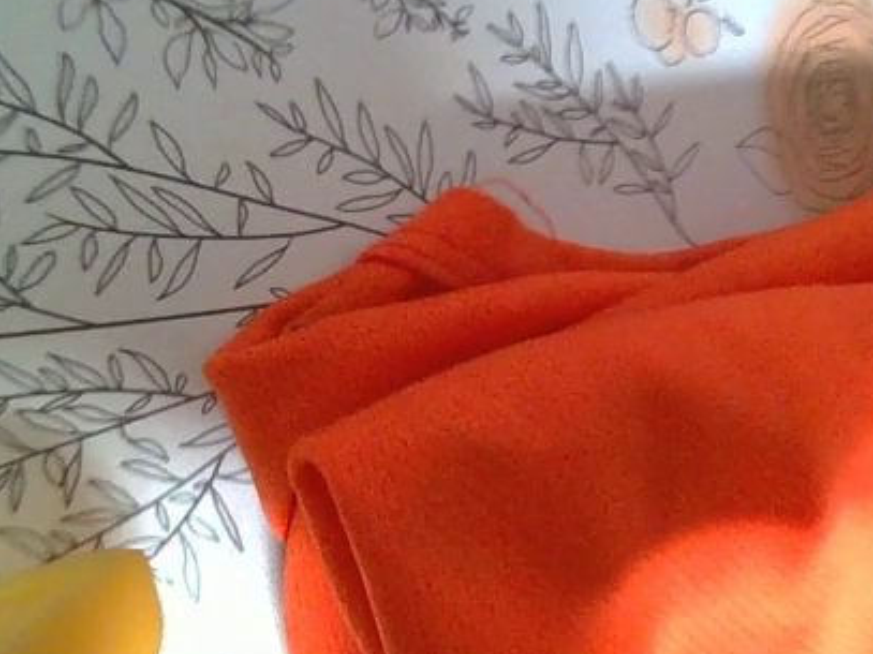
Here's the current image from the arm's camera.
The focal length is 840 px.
Find: distance between gripper tips and the orange cloth @ (603, 504). Tell me briefly.
=> Around 1.2 cm, I'd say.
